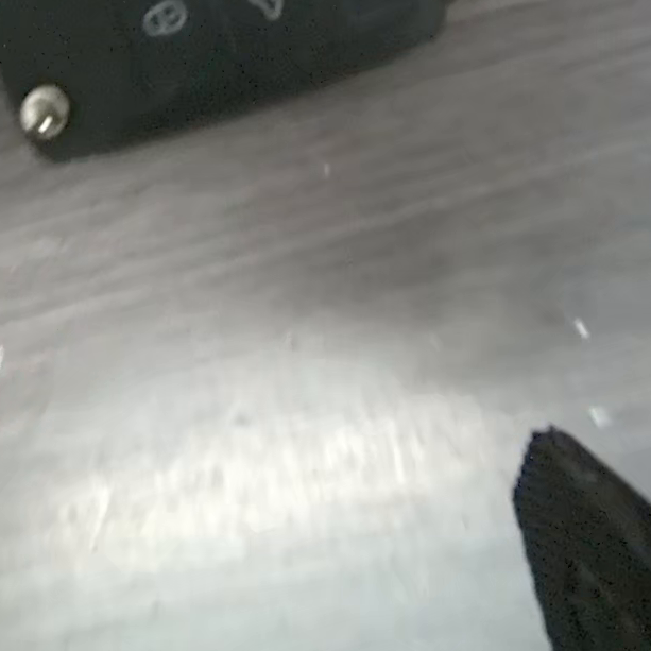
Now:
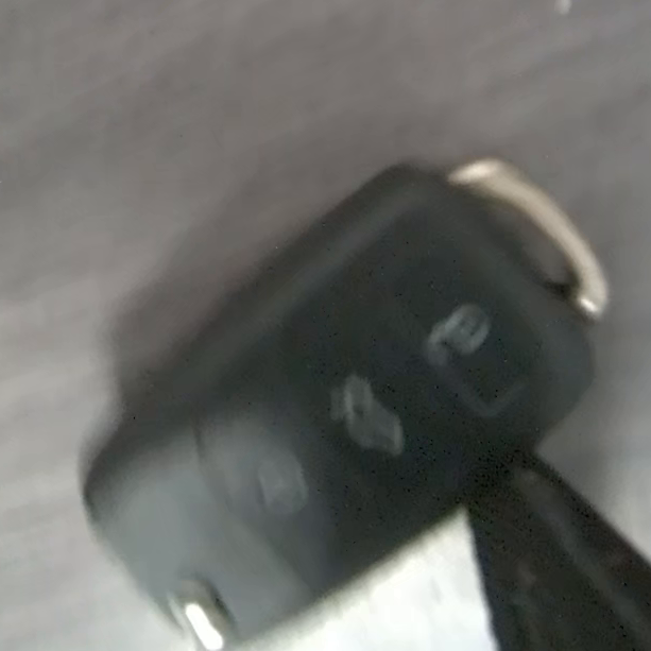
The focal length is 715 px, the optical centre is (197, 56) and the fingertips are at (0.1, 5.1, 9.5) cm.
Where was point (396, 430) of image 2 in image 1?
[278, 3]
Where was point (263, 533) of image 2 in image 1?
[130, 54]
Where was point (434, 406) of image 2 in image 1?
out of view
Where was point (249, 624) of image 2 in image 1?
[87, 125]
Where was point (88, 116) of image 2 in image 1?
out of view
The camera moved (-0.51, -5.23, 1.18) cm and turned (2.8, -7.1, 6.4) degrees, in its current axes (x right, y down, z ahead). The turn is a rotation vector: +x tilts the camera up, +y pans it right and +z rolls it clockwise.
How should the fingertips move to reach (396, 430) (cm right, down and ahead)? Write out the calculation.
Match in image 1: (278, 3)
Lens distortion: small
With the camera's turn undone = (278, 3) rotated by (-2.8, 7.1, -6.4) degrees = (364, 23)
Parallax in y = 23 - 430 = -407 px
Pixels from centre = 23 - 56 = -33 px
Depth = (focal length * move down - pixels from centre * move ahead) / parallax = (715 * (-5.23) - (-33) * 1.18) / (-407) = (-3739.45 - (-38.94)) / (-407) = -3700.51 / (-407) = 9.1 cm
Right of the camera: about 2.5 cm
Down from the camera: about 4.4 cm
Offset = (right, down, depth) - fingertips = (2.5, 4.4, 9.1) - (0.1, 5.1, 9.5) = (2.4, -0.7, -0.4) cm
Would closing now pinch that exact spot? maybe
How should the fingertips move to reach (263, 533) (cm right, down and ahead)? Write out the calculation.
Match in image 1: (130, 54)
Lens distortion: small
With the camera's turn undone = (130, 54) rotated by (-2.8, 7.1, -6.4) degrees = (221, 91)
Parallax in y = 91 - 533 = -442 px
Pixels from centre = 91 - 56 = 35 px
Depth = (focal length * move down - pixels from centre * move ahead) / parallax = (715 * (-5.23) - 35 * 1.18) / (-442) = (-3739.45 - 41.3) / (-442) = -3780.75 / (-442) = 8.6 cm
Right of the camera: about 0.8 cm
Down from the camera: about 5.3 cm
Offset = (right, down, depth) - fingertips = (0.8, 5.3, 8.6) - (0.1, 5.1, 9.5) = (0.7, 0.2, -0.9) cm
Would closing now pinch that exact spot? yes
